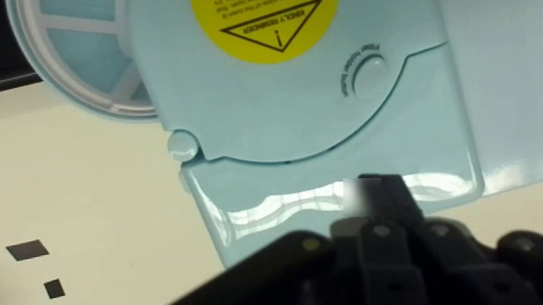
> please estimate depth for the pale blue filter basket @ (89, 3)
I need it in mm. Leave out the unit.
270
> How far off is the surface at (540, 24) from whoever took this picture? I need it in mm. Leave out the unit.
218
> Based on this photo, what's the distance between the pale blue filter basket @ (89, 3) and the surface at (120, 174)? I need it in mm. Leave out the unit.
240
